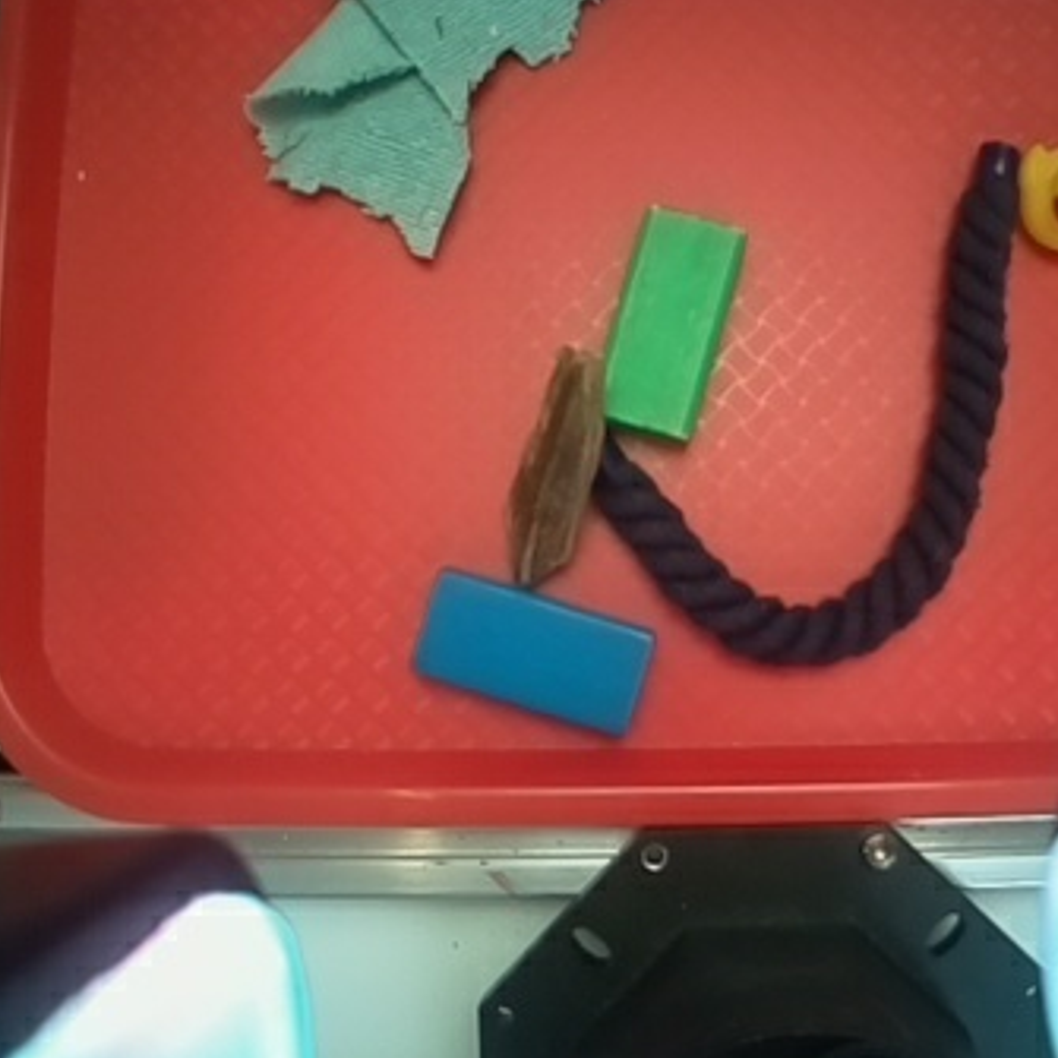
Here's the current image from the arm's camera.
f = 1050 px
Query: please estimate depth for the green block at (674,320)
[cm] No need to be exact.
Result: 29cm
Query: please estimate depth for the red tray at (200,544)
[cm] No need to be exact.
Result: 29cm
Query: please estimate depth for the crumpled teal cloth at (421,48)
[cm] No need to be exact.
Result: 29cm
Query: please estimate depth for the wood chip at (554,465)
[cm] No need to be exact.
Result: 28cm
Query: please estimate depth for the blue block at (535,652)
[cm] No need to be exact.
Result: 28cm
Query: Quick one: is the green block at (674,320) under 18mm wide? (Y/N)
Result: N
